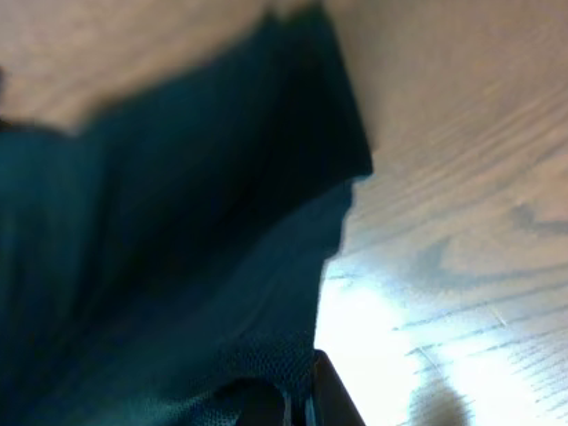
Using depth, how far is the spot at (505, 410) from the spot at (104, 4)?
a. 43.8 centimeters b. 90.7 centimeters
a.
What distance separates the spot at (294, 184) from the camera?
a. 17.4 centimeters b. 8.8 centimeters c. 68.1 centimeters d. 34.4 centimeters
d.
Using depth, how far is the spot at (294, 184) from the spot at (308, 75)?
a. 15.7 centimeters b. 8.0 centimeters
b.
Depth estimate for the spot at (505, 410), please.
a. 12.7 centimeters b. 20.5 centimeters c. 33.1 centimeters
c.
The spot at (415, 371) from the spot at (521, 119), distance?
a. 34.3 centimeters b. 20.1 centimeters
b.
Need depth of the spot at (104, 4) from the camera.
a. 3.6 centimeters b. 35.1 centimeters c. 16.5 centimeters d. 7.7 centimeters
b.
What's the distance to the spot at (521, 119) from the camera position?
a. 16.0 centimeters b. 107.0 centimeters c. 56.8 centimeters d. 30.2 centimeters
d.
